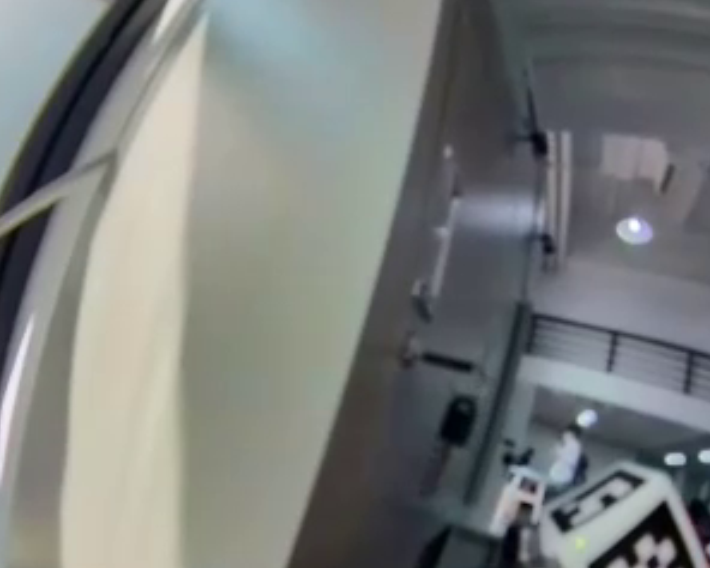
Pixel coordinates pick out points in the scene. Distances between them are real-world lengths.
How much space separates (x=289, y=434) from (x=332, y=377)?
34mm

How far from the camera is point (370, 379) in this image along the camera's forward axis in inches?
6.75

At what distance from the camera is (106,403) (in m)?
0.232

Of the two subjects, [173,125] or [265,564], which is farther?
[173,125]

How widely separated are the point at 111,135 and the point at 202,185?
14.29 inches

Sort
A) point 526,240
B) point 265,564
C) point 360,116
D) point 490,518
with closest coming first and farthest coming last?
point 265,564, point 360,116, point 526,240, point 490,518

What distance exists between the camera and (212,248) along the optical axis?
0.769ft

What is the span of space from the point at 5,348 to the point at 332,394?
2.187ft

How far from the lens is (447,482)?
40.9 cm

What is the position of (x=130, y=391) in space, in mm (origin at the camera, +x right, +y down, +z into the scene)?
(-162, 71, 221)

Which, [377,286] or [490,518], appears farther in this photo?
[490,518]

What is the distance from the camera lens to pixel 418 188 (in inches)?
8.00

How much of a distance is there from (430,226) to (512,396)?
586 mm

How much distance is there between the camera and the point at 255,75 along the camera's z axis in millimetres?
309

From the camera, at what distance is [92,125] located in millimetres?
607

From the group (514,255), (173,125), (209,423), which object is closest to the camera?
(209,423)

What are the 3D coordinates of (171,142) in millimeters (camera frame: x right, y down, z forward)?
(-173, -152, 343)

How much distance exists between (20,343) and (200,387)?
48.9cm

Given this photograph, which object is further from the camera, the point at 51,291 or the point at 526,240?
the point at 526,240

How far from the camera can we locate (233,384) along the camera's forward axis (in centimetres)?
17.8

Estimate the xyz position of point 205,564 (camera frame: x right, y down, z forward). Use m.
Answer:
(-0.075, 0.143, 0.136)

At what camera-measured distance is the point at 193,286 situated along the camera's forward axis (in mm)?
229

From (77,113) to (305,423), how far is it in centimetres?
79.2
